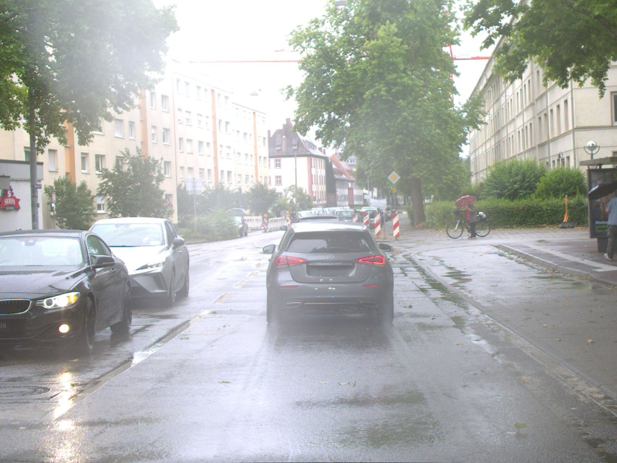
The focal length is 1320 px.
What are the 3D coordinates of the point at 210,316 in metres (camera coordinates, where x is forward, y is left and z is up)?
(19.95, 1.48, -1.27)

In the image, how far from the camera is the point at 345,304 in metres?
17.5

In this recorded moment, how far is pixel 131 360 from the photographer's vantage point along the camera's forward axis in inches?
554

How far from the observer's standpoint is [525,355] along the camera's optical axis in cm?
1415

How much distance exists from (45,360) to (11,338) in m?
0.46

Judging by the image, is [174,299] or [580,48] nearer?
[174,299]

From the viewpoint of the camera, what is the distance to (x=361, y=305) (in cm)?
1738

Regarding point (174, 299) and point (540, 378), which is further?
point (174, 299)

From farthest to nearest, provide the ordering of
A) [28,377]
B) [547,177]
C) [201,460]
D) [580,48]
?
[547,177] > [580,48] > [28,377] > [201,460]

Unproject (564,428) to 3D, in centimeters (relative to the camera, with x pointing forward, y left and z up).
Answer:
(943, -183, -140)

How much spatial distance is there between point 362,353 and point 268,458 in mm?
9324

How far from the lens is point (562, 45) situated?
125ft

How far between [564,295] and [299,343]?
7.29m

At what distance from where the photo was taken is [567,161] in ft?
250

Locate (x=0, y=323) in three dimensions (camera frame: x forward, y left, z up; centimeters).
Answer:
(1415, 329, -97)

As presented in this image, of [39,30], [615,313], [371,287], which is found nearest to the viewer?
[371,287]

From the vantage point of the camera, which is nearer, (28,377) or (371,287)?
(28,377)

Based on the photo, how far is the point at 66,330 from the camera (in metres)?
14.4

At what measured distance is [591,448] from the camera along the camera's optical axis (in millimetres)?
8429

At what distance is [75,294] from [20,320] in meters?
0.67

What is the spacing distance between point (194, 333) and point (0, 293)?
3331mm

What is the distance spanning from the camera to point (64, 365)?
14.1 m

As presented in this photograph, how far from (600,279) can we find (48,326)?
1560 centimetres
